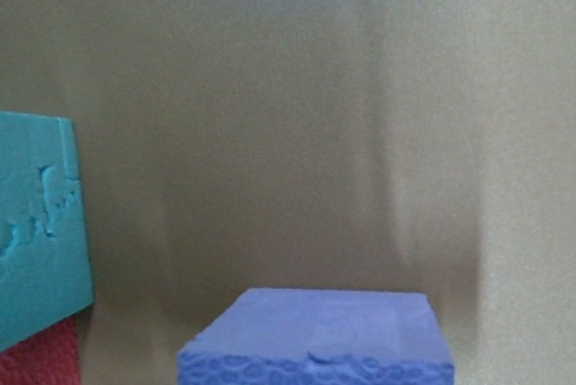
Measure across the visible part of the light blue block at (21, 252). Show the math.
True size ≈ 6.1 cm
Opposite edges: (21, 114), (21, 339)
Size in the image = 339 − 114 = 225 px
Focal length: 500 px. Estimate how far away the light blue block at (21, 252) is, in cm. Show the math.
Depth = focal length × true size ÷ size in the image = 500 × 6.1 ÷ 225 = 13.6 cm
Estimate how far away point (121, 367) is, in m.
0.168
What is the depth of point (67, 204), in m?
0.153
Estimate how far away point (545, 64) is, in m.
0.152
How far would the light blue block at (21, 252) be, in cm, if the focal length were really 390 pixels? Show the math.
Depth = focal length × true size ÷ size in the image = 390 × 6.1 ÷ 225 = 10.6 cm
